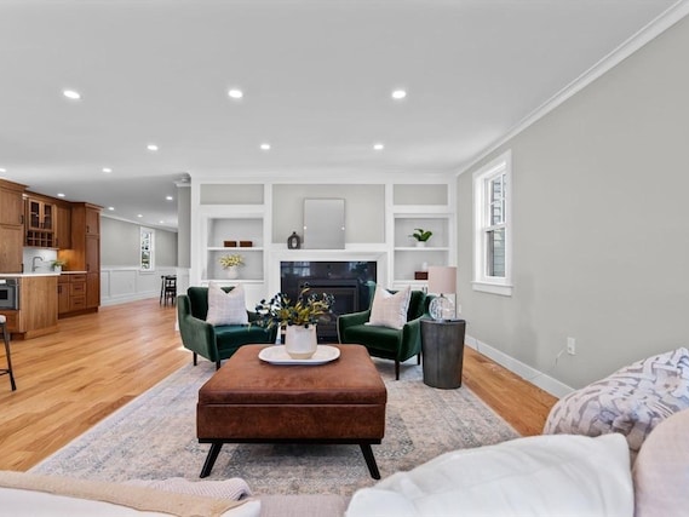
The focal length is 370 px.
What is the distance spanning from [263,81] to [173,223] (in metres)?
10.2

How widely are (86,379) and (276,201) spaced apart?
10.7ft

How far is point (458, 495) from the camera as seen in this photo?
1.66 feet

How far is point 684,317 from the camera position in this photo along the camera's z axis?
211 centimetres

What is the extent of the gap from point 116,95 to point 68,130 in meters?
1.25

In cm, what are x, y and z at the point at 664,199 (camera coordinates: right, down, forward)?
(183, -34, 223)

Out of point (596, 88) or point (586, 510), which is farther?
point (596, 88)

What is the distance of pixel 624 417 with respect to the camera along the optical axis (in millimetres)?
840

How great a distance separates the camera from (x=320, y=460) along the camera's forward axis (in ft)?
6.90

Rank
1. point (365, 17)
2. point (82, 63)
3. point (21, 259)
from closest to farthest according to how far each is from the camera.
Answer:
point (365, 17) → point (82, 63) → point (21, 259)

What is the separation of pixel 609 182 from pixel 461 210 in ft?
9.17

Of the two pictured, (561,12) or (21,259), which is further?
(21,259)

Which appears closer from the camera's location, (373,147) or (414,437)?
(414,437)

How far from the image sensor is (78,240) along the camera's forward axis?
8.01 m

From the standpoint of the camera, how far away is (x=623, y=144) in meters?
2.53

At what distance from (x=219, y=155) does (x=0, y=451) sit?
358 centimetres

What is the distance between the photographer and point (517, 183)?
3858 mm

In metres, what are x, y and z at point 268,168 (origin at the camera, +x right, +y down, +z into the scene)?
(-1.10, -1.29, 5.30)

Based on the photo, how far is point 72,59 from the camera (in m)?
2.41

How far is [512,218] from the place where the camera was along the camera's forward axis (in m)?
3.92

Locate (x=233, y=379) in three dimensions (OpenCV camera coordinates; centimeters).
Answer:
(-63, 68, 206)

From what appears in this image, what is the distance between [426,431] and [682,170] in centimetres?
211

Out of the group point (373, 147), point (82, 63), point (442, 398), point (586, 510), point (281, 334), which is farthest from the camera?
point (281, 334)
